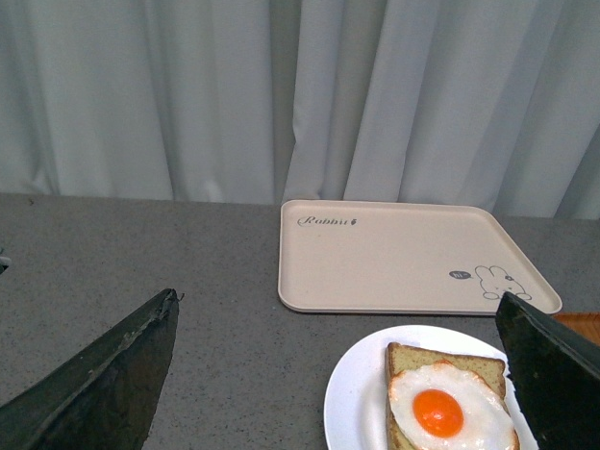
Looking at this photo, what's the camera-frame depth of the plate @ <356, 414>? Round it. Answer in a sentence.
Relative to the camera, the plate @ <356, 414> sits at a depth of 34 cm.
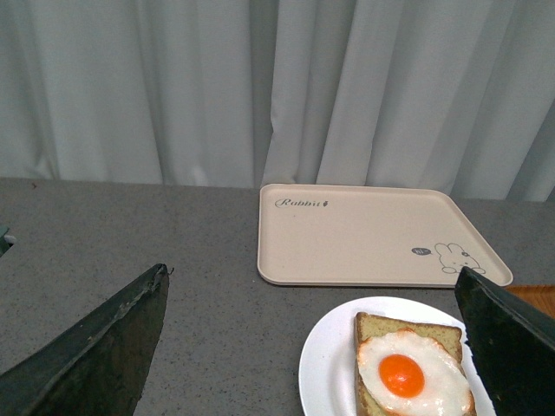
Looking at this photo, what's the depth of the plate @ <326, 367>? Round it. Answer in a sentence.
Relative to the camera, the plate @ <326, 367> sits at a depth of 35 cm.
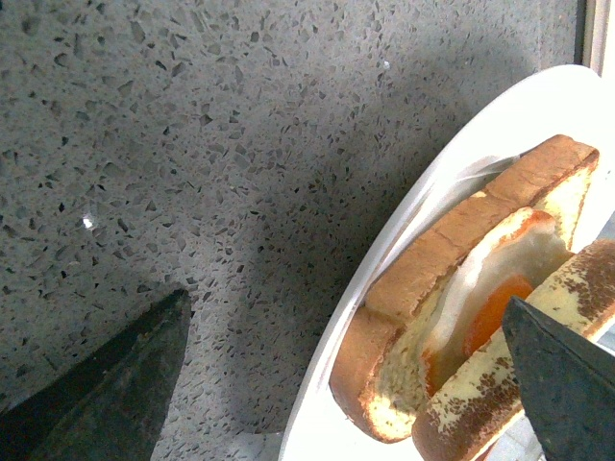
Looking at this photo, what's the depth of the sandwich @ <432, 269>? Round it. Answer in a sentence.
Relative to the camera, the sandwich @ <432, 269> sits at a depth of 14 cm.
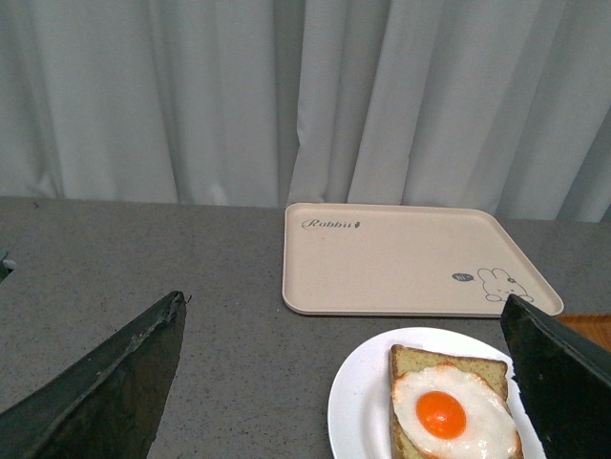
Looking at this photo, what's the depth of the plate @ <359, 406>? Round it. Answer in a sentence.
Relative to the camera, the plate @ <359, 406> sits at a depth of 35 cm.
